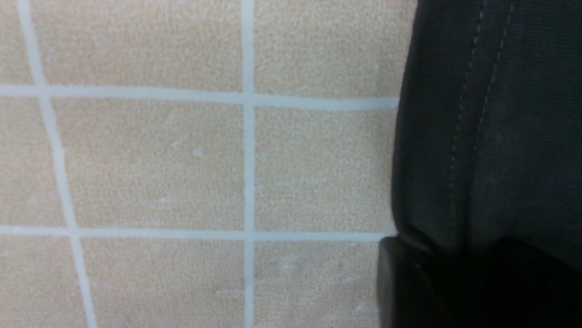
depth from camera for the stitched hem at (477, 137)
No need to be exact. 4 inches
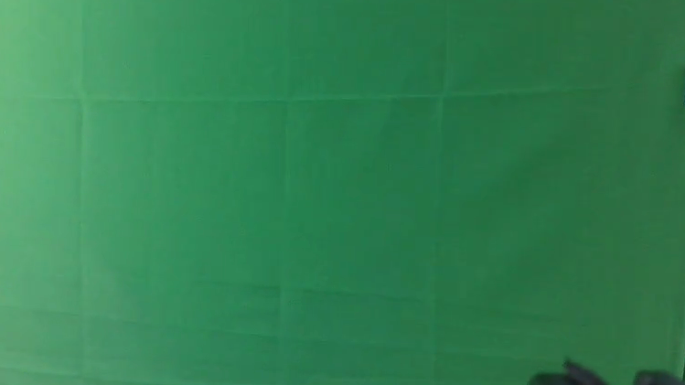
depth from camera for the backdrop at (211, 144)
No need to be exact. 28 inches
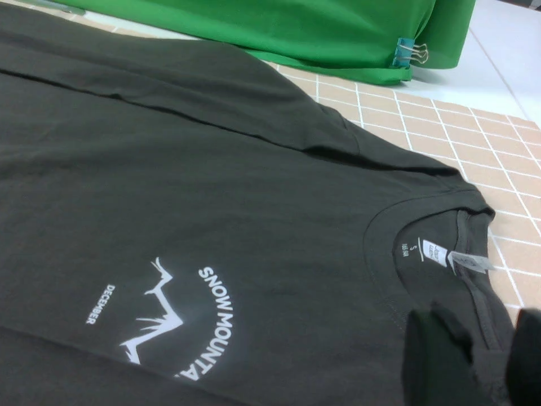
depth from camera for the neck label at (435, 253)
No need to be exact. 15 inches
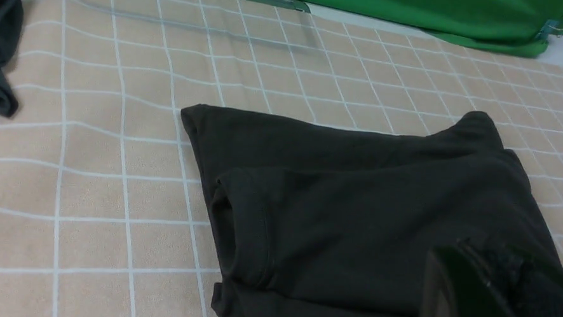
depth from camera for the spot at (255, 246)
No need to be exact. 15 inches
